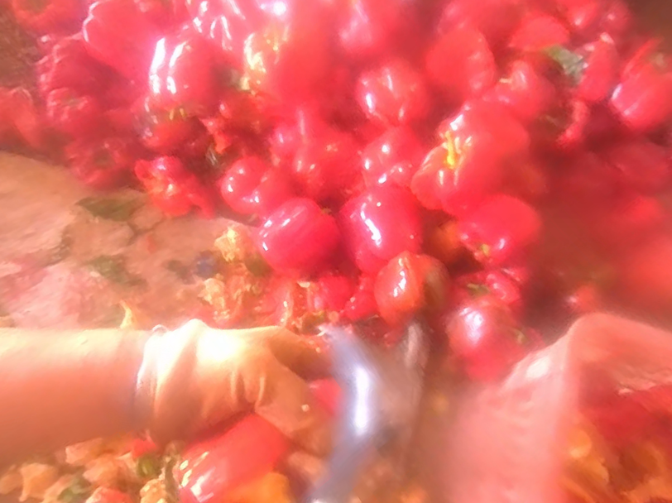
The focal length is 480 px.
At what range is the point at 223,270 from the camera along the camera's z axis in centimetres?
68.3

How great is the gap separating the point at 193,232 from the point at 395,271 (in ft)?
1.025

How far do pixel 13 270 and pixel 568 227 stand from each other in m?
0.779

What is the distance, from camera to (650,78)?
0.691 meters

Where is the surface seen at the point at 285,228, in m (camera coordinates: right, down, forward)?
(-0.067, -0.030, 0.636)

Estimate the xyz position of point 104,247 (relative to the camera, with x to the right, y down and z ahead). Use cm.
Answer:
(-34.5, -0.6, 71.8)

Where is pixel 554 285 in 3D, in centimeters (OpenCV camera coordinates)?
(29.2, 4.5, 64.4)

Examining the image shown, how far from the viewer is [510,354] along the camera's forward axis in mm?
524

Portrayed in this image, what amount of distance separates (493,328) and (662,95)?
0.462 meters

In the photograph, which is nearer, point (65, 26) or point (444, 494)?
point (444, 494)

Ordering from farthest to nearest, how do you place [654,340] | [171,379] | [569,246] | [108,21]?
[108,21] > [569,246] > [654,340] > [171,379]

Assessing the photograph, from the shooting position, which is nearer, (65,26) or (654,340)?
(654,340)

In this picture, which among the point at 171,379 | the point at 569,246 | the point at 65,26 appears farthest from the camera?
the point at 65,26

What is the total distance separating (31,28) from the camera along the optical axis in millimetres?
833

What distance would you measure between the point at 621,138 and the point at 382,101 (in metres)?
0.358

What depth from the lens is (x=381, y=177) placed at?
2.216 ft

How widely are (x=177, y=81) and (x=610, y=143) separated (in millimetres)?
619

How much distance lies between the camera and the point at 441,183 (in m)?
0.601

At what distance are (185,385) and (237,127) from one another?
51.7cm

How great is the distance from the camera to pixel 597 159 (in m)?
0.700

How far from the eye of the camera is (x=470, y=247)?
0.642 metres

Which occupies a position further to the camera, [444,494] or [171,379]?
[444,494]

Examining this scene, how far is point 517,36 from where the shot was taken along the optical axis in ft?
2.404
